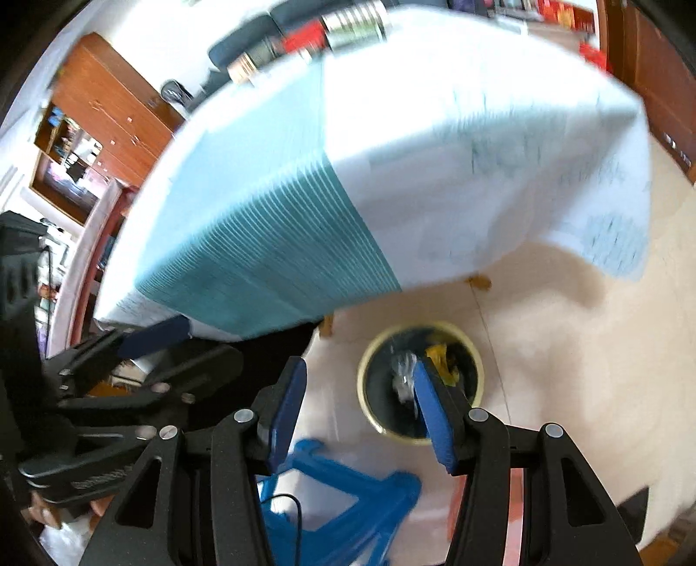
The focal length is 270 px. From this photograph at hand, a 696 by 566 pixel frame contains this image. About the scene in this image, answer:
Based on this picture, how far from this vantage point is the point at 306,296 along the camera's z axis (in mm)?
294

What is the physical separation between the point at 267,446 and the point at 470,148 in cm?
18.6

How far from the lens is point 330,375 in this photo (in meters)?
0.933

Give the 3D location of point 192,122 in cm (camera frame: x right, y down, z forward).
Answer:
(-44.3, -47.0, 49.0)

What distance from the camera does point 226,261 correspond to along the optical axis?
0.221m

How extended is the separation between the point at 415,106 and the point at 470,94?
0.138 feet

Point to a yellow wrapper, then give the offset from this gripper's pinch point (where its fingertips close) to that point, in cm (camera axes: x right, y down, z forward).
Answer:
(442, 355), offset (20.8, 10.5, 51.7)

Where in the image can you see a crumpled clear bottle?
(402, 370)

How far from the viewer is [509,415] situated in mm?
673

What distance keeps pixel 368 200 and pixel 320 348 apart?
85.8 cm

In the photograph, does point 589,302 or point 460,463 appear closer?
point 460,463

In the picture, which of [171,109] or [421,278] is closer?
[421,278]

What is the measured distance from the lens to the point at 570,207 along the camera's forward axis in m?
0.198

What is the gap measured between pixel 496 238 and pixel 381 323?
718 millimetres

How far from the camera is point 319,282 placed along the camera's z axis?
0.268 m

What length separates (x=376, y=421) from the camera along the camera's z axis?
21.43 inches

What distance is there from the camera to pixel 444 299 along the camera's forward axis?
88.4cm

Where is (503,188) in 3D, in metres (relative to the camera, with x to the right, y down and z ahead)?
(0.111, -0.086, 0.173)

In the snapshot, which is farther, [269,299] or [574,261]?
[574,261]
